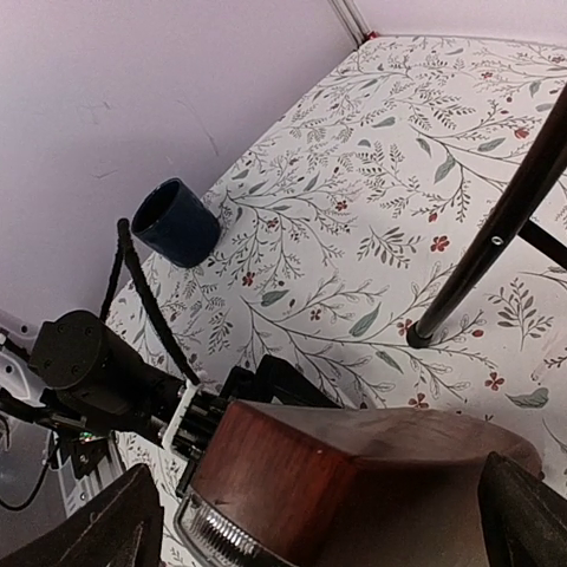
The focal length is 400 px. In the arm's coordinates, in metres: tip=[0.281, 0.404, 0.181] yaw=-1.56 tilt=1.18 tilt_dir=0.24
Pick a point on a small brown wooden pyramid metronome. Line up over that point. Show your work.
Small brown wooden pyramid metronome: at (299, 487)
Where the gripper would land: (458, 514)
Offset right in the image ≈ 0.010 m (measured in the arm's xy plane; from this camera angle, the point appears left of the landing spot)
Offset up in the image ≈ -0.004 m
Image right, in the arm's axes = (cos(yaw), sin(yaw)) = (cos(-1.56), sin(-1.56)) = (0.011, -1.000)
Image up, in the arm's axes = (-sin(yaw), cos(yaw)) = (1.000, 0.011)
Move = offset right · image right + offset up · image up = 0.010 · (0.011, -1.000) + (-0.004) · (1.000, 0.011) = (-0.004, -0.010) m
New position = tip + move = (0.281, 0.404) + (-0.004, -0.010) = (0.277, 0.394) m
Length of the move = √((-0.004)² + (-0.010)²) = 0.011 m
Already lined up (within 0.02 m)? 0.011 < 0.02, so yes
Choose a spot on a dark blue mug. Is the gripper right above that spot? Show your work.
Dark blue mug: at (170, 223)
Where the gripper would land: (458, 514)
Offset right in the image ≈ -0.244 m
Offset up in the image ≈ 0.318 m
Image right, in the arm's axes = (cos(yaw), sin(yaw)) = (cos(-1.56), sin(-1.56)) = (0.011, -1.000)
Image up, in the arm's axes = (-sin(yaw), cos(yaw)) = (1.000, 0.011)
Move = offset right · image right + offset up · image up = -0.244 · (0.011, -1.000) + 0.318 · (1.000, 0.011) = (0.315, 0.247) m
New position = tip + move = (0.281, 0.404) + (0.315, 0.247) = (0.596, 0.651) m
Length of the move = √(0.315² + 0.247²) = 0.400 m
Lined up (within 0.02 m)? 0.400 ≥ 0.02, so no
